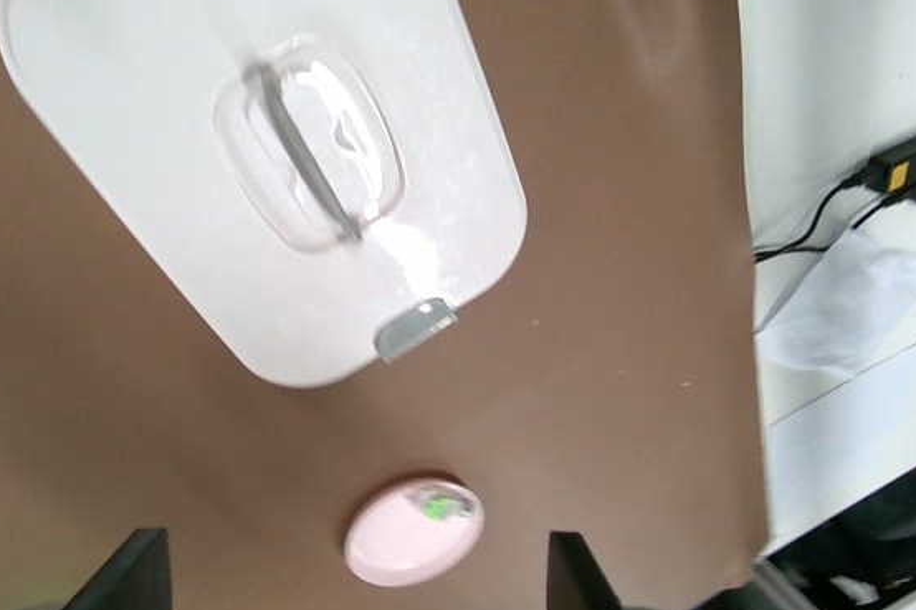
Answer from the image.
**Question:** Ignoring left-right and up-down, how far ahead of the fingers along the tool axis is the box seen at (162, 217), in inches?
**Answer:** 9.1 inches

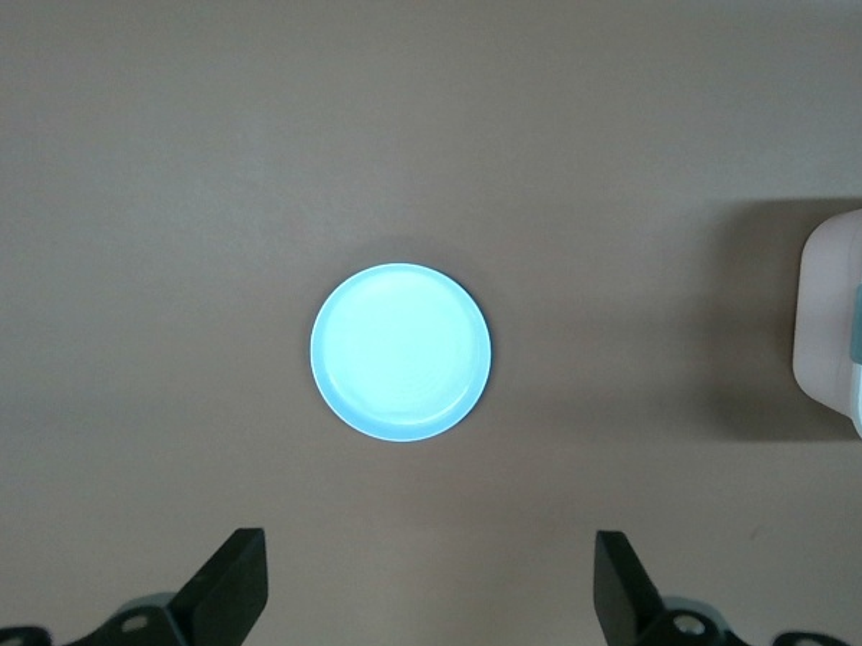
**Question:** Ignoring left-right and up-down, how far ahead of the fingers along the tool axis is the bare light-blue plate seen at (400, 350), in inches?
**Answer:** 16.8 inches

